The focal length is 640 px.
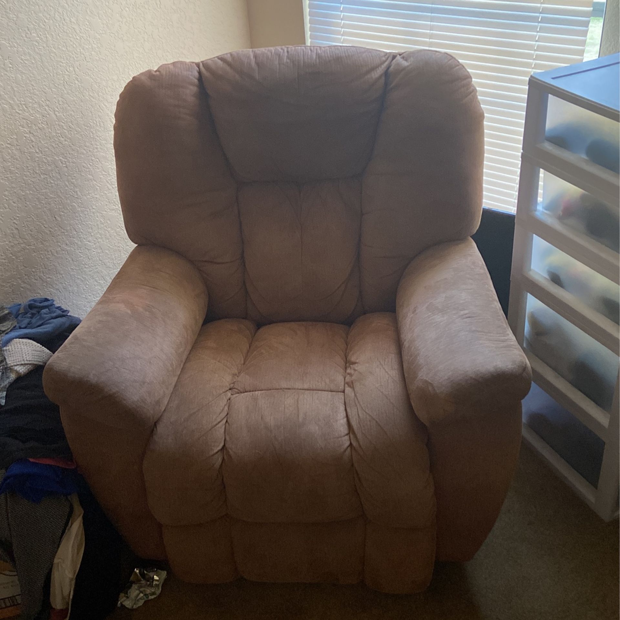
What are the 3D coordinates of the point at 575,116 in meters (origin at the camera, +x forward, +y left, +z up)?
(1.41, -0.59, 0.43)

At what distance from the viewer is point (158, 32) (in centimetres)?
204

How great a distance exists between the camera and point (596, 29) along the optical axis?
177cm

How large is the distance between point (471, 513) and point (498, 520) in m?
0.35

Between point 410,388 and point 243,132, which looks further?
point 243,132

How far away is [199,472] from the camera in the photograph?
51.9 inches

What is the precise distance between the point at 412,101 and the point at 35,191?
104 cm

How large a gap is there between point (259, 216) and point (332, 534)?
0.85 m

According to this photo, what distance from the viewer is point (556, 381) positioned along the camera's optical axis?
65.6 inches

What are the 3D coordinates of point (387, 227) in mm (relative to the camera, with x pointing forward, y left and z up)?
(1680, -203, 217)

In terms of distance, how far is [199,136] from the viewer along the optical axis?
165 cm

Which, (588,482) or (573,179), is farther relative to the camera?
(588,482)

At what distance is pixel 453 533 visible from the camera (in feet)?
4.63

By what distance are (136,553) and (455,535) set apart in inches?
29.7

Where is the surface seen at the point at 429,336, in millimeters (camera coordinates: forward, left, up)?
(1372, -258, -58)

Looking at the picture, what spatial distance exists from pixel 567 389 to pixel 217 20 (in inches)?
67.6

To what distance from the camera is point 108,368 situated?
131cm

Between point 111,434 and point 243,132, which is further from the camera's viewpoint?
point 243,132

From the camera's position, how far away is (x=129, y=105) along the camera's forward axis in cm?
161

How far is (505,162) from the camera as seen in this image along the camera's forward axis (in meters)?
2.15

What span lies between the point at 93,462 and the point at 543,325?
3.86 ft
